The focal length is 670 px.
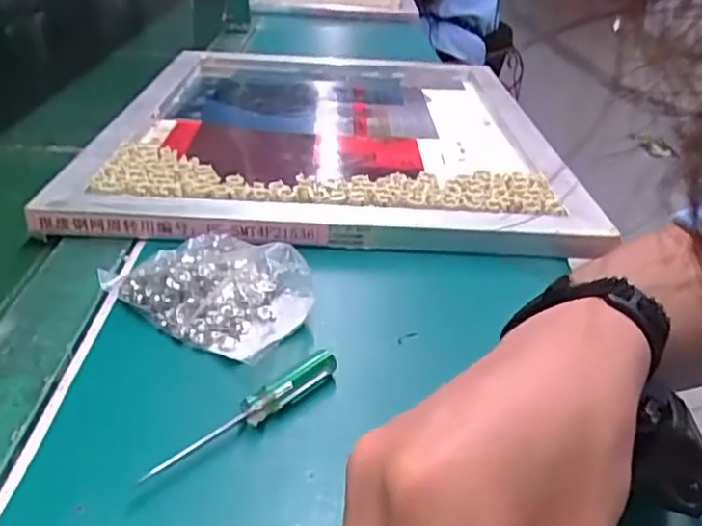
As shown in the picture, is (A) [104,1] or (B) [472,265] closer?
(B) [472,265]

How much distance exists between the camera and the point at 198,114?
0.68 metres

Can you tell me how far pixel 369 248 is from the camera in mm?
474

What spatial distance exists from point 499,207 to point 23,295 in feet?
1.07

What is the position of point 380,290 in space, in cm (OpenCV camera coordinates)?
(2.1, 2.0, 48.1)

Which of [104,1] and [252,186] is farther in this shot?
[104,1]

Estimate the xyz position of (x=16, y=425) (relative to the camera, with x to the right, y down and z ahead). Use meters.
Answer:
(-0.154, 0.075, 0.309)

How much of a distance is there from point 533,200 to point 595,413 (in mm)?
317

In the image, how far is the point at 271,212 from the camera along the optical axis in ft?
1.59

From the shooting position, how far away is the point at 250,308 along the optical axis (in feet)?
1.29

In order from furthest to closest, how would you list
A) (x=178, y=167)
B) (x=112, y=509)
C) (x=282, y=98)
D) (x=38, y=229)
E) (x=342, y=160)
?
(x=282, y=98) → (x=342, y=160) → (x=178, y=167) → (x=38, y=229) → (x=112, y=509)

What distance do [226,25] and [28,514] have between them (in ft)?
3.02

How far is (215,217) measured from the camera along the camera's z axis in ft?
1.51

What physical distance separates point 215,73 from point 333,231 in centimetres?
43.8

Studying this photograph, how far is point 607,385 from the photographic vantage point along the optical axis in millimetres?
216

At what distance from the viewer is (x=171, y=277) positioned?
0.40 meters

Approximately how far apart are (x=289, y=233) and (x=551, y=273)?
0.19m

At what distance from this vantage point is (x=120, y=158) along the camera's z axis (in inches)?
20.64

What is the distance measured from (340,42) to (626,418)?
1.13 meters

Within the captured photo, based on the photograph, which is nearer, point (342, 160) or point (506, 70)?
point (342, 160)

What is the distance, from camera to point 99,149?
1.852ft

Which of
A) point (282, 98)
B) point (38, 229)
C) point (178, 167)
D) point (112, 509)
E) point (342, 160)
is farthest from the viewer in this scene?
point (282, 98)

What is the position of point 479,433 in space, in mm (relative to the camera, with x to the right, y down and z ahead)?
(36, 48, 187)
